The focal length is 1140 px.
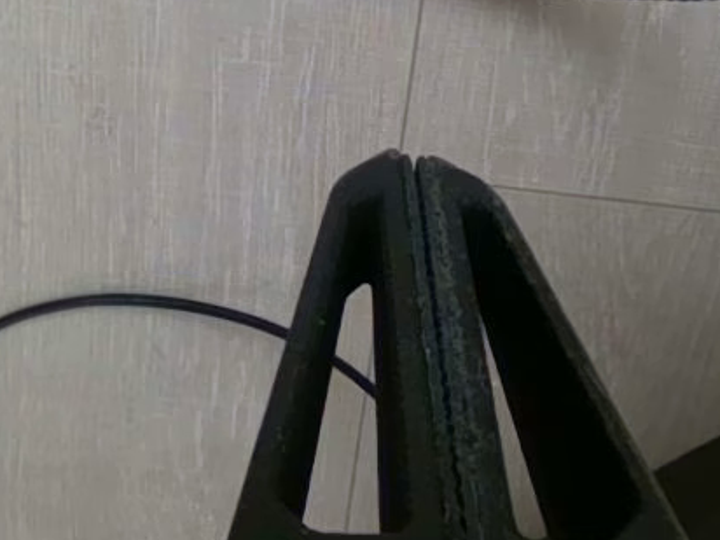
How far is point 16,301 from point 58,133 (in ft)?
0.290

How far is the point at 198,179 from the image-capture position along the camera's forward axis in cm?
54.9

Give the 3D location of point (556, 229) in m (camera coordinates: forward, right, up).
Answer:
(0.569, 0.096, 0.020)

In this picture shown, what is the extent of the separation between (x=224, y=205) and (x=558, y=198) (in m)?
0.164

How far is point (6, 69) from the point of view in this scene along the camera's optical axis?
0.526 m

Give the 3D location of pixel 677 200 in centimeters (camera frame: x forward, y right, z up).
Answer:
(56.9, 15.6, 3.5)

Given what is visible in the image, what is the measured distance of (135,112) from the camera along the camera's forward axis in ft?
1.763

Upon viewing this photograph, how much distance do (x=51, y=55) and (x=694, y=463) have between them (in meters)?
0.363

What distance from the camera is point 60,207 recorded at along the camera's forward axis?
1.799 ft

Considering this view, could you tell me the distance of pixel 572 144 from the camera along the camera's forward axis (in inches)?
21.94

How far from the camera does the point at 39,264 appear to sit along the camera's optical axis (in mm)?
556

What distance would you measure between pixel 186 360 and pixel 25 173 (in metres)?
0.123

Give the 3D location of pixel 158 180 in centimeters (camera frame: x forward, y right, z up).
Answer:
(54.8, -9.8, 4.3)

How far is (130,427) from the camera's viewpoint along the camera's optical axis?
0.586m

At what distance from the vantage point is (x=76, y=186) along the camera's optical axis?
54.6 centimetres

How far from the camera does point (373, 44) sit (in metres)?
0.536
